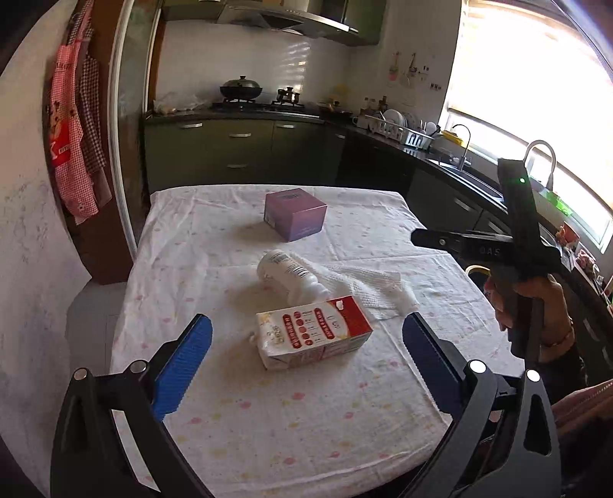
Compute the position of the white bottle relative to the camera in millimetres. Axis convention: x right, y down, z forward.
[-16, 27, 265]
